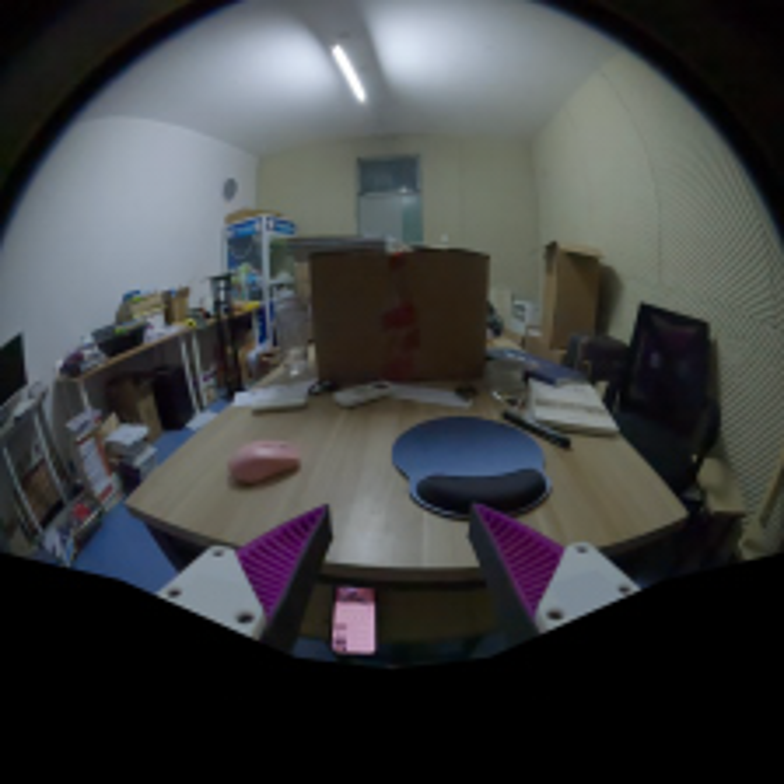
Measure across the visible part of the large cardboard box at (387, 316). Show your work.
Actual span ≈ 40.5 cm
Opposite edges: (313, 316), (484, 316)
Span in pixels = 484 - 313 = 171 px
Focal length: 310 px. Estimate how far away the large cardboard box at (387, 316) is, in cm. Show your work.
Depth = focal length × actual span / span in pixels = 310 × 40.5 / 171 = 73.4 cm
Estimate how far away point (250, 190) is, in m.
3.378
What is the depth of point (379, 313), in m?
0.681
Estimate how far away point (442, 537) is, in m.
0.292
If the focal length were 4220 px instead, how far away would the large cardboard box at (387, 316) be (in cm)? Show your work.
Depth = focal length × actual span / span in pixels = 4220 × 40.5 / 171 = 999.5 cm
